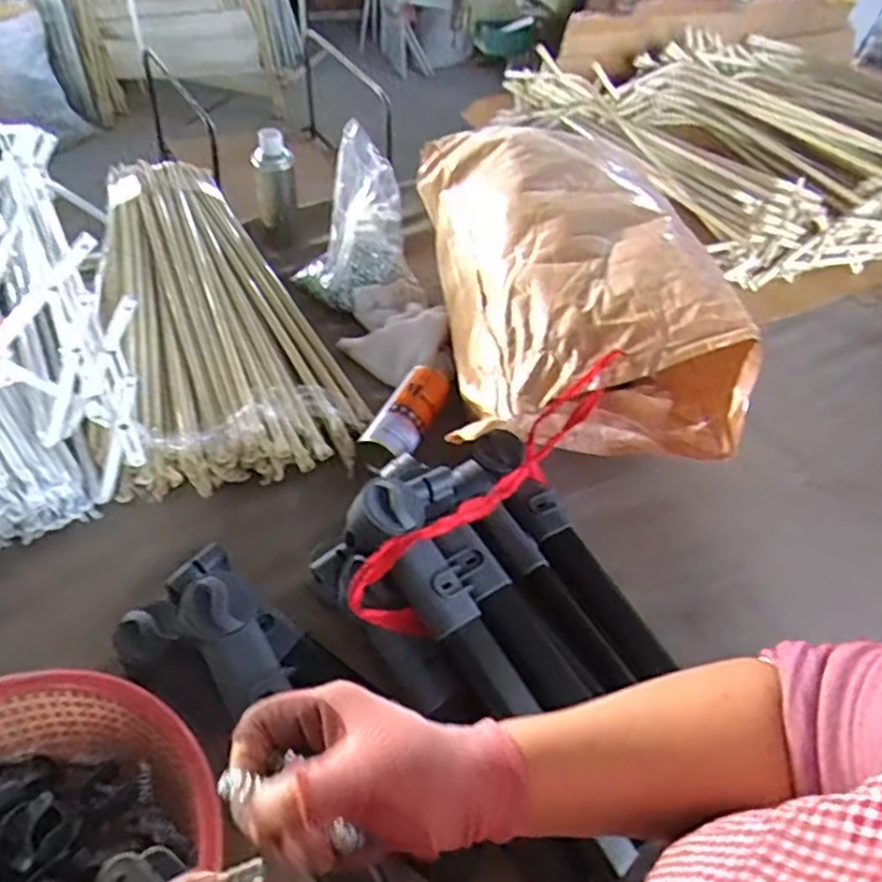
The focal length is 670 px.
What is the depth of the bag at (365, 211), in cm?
102.6
